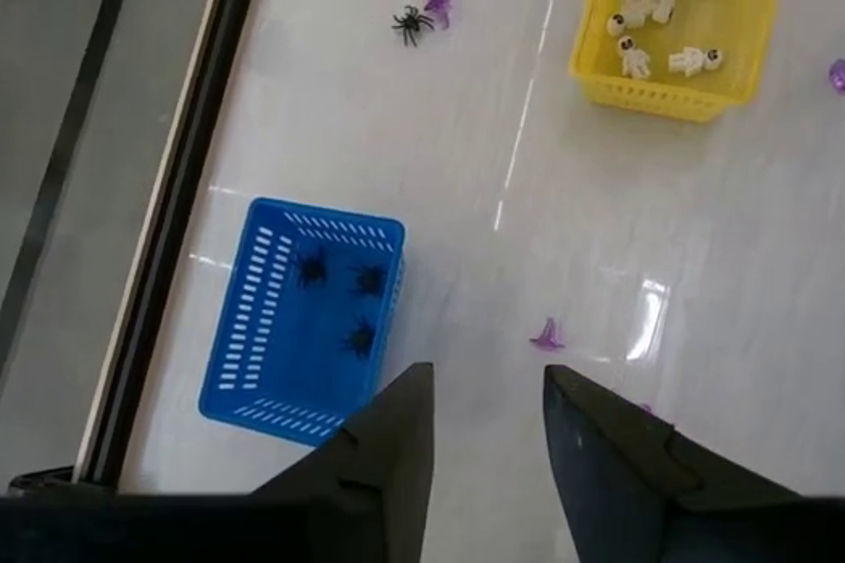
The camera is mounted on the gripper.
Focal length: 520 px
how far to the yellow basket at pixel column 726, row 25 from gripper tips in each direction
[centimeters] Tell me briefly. Estimate: 19.1 cm right, 11.1 cm up and 31.7 cm forward.
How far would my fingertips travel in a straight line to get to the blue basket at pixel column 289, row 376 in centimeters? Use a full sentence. The fingertips are 31.4 cm from the blue basket at pixel column 289, row 376.
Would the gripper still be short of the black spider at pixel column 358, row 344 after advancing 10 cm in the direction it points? yep
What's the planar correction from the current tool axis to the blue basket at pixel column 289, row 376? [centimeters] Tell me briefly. The gripper should go 12.7 cm left and 13.7 cm down.
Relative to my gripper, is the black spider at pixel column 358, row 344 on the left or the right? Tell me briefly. Left, that's it.
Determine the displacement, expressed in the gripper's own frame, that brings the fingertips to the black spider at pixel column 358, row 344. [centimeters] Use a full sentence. Move the gripper 7.4 cm left, 11.1 cm down and 25.6 cm forward.
